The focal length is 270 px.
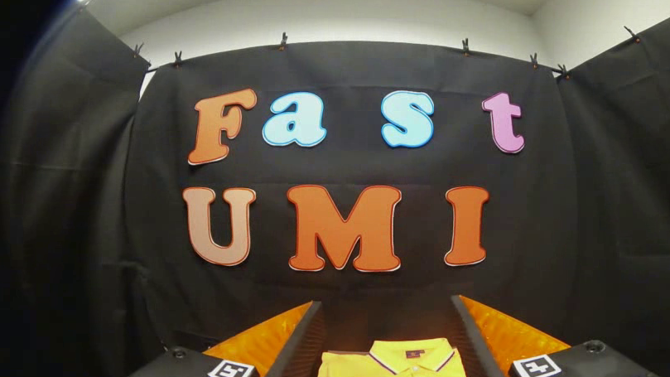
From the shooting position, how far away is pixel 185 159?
0.940m

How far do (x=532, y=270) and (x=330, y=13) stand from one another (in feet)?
6.475

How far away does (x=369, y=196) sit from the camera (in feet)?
2.854

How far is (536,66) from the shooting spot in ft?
3.224

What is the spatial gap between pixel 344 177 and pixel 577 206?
109.4 cm

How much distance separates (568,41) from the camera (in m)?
1.067

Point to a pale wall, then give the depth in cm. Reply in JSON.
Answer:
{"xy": [348, 10], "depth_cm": 137.3}

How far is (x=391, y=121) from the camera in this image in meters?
0.932

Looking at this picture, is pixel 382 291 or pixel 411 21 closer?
pixel 382 291

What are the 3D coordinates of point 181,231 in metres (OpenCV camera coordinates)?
(-0.610, 0.186, 0.902)

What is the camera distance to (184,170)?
935 millimetres

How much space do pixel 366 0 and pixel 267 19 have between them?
0.687 m

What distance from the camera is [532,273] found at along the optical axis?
79.9 cm

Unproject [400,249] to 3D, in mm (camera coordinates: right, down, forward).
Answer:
(211, 234, 845)

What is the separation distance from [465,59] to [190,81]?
1282mm

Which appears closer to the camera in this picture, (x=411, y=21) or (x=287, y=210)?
(x=287, y=210)

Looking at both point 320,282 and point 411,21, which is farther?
point 411,21

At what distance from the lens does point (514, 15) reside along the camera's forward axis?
1.374 meters
